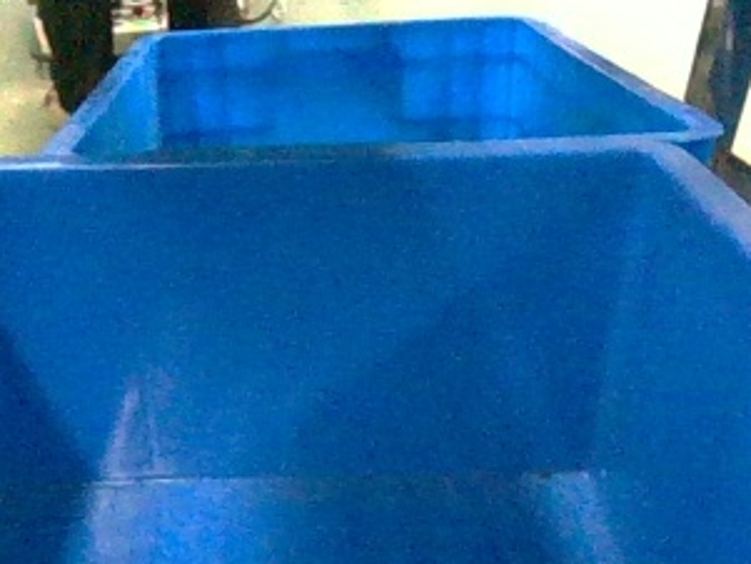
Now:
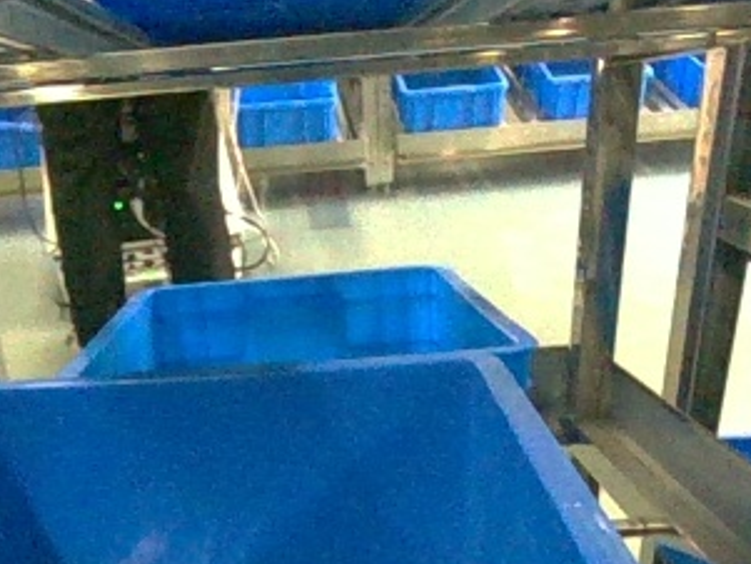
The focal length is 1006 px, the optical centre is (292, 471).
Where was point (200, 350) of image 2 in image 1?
[219, 120]
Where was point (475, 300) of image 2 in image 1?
[600, 65]
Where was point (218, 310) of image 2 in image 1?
[241, 67]
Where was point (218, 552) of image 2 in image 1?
[264, 404]
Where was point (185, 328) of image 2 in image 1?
[200, 89]
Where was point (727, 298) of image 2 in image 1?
out of view
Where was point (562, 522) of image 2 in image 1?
out of view
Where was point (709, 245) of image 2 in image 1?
out of view
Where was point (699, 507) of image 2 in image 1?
out of view
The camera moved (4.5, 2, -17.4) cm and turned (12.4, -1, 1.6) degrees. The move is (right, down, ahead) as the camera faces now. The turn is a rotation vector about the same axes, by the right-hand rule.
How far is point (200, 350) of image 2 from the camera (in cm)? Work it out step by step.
Match in image 1: (219, 120)
Lens distortion: small
Without the rotation = (219, 120) rotated by (-12.4, 1, -1.6) degrees = (233, 352)
Disparity in x = 233 - 200 = 33 px
Pixels from centre = 233 - 292 = -59 px
Depth = (focal length × move right - pixels from centre × move ahead) / disparity = (1006 × 4.5 - (-59) × (-17.4)) / 33 = (4527 - 1026.6) / 33 = 3500.4 / 33 = 106.1 cm
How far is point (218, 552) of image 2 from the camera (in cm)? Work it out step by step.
Match in image 1: (264, 404)
Lens distortion: small
Without the rotation = (264, 404) rotated by (-12.4, 1, -1.6) degrees = (283, 623)
Disparity in y = 623 - 552 = 71 px
Pixels from centre = 623 - 471 = 152 px
Depth = (focal length × move down - pixels from centre × move ahead) / disparity = (1006 × 2 - 152 × (-17.4)) / 71 = (2012 - (-2644.8)) / 71 = 4656.8 / 71 = 65.6 cm
